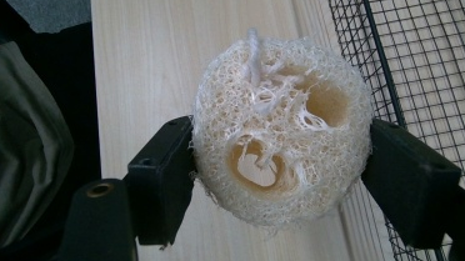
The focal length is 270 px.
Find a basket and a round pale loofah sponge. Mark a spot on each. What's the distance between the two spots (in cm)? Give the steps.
Basket: at (426, 16), depth ~ 27.2 cm
Round pale loofah sponge: at (283, 109), depth ~ 7.2 cm
Offset across the image ~ 19.3 cm
Depth offset = 27.2 - 7.2 = 20.0 cm
Total distance = sqrt(offset across the image**2 + depth offset**2) = sqrt(19.3**2 + 20.0**2) = 27.8 cm
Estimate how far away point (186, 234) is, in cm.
23.7
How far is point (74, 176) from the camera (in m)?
0.350
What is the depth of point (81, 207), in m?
0.058
